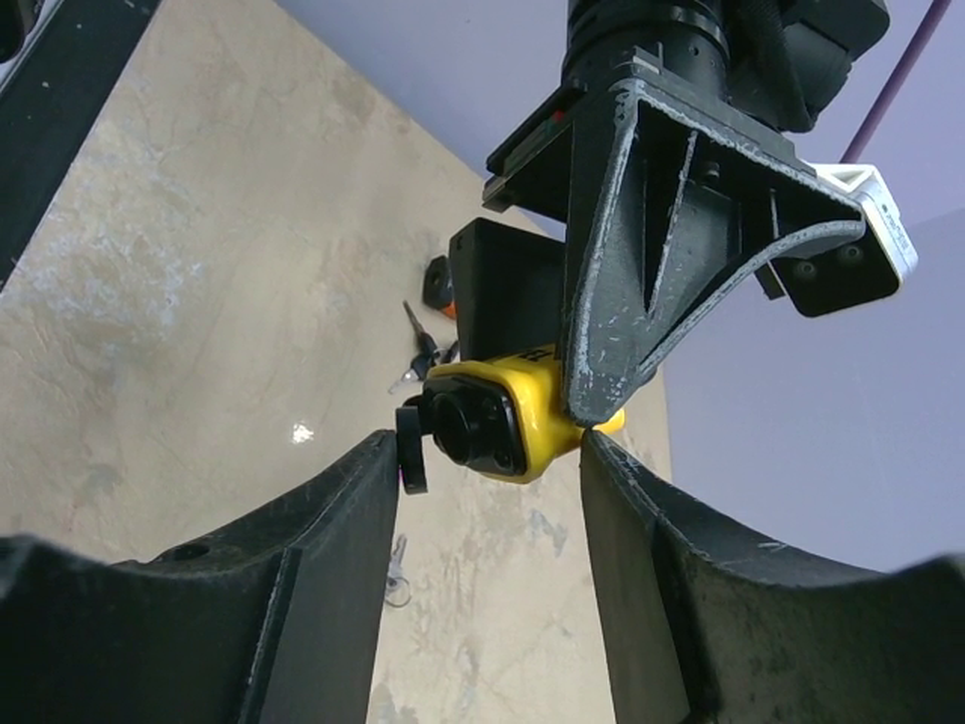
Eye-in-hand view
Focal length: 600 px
required lateral move for the black stub at 407,415: Left
